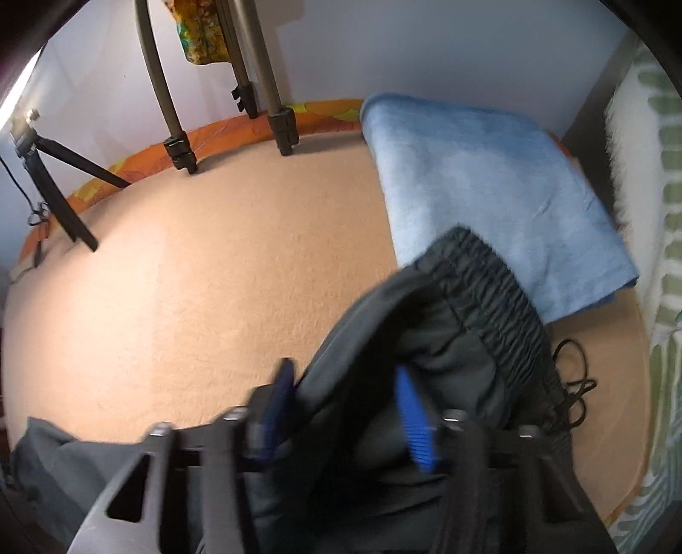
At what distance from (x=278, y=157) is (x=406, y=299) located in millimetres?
186

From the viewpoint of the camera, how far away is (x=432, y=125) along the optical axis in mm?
177

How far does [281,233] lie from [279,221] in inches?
0.44

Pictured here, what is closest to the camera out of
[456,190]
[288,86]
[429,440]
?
[429,440]

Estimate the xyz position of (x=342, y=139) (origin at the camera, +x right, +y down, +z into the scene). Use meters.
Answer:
(0.000, -0.145, 0.223)

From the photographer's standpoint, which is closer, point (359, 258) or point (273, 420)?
point (273, 420)

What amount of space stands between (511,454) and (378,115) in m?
0.234

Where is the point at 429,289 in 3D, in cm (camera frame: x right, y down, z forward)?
(4.0, -0.1, 11.8)

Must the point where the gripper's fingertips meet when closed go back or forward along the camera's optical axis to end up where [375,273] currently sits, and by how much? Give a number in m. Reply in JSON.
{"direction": "forward", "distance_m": 0.045}

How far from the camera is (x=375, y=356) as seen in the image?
0.114 meters

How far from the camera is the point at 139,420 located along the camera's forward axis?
140 millimetres

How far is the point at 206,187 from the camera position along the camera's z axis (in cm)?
20.9

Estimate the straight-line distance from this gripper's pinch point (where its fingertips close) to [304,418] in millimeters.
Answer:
40

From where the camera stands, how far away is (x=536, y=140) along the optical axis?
0.597 feet

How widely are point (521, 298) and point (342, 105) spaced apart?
273mm

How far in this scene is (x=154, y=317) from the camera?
6.60 inches

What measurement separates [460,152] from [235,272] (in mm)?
195

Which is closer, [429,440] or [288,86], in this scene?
[429,440]

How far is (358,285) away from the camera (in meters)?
0.172

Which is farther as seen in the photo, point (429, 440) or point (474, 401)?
point (474, 401)

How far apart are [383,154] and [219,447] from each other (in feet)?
0.643

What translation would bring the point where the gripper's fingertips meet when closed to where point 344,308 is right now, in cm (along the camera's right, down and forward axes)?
(0.0, -2.5, 3.8)

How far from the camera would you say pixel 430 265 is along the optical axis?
0.123m

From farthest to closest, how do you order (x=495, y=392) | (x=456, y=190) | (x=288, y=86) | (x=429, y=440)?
(x=288, y=86)
(x=456, y=190)
(x=495, y=392)
(x=429, y=440)

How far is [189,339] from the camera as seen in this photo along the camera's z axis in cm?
16.2

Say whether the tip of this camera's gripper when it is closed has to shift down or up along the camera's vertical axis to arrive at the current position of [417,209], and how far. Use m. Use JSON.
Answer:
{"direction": "up", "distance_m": 0.086}

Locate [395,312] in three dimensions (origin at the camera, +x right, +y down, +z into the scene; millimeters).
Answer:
(24, 9, 115)
